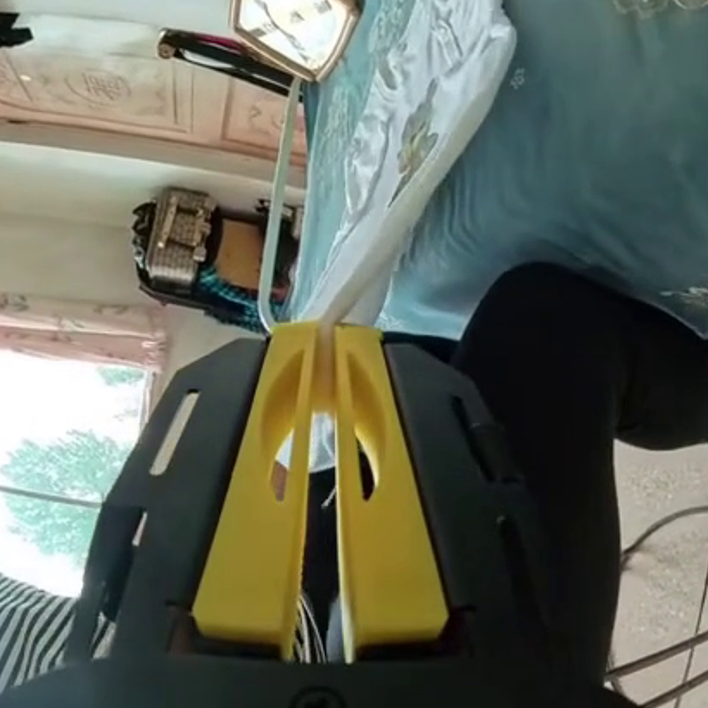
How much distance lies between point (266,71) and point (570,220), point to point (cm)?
208.7 centimeters

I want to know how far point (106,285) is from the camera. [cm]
417.1 centimeters

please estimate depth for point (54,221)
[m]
4.025 meters

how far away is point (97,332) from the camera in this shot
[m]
4.139 meters

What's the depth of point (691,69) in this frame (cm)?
31.9 centimeters

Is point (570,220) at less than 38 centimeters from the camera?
Nope

